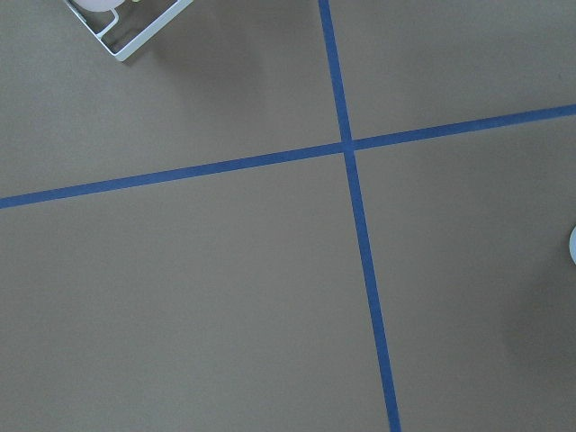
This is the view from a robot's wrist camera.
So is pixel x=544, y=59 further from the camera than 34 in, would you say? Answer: nope
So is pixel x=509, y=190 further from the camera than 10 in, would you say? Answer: yep
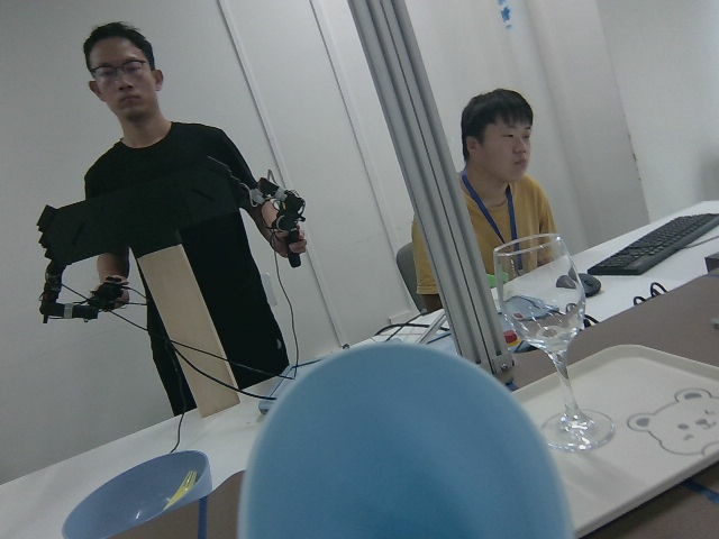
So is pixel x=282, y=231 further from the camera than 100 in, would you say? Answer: nope
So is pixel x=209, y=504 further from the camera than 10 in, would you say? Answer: yep
